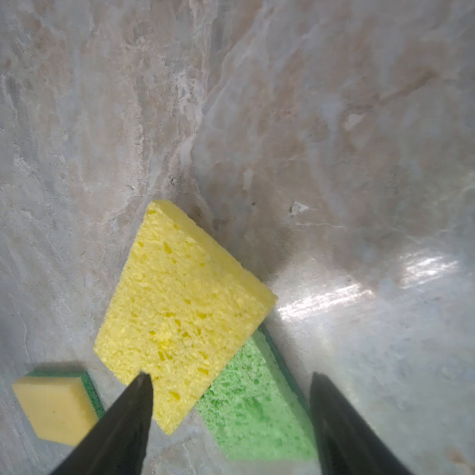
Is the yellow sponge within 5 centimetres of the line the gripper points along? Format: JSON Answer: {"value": true}
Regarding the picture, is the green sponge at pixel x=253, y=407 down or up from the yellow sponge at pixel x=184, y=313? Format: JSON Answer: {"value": "down"}
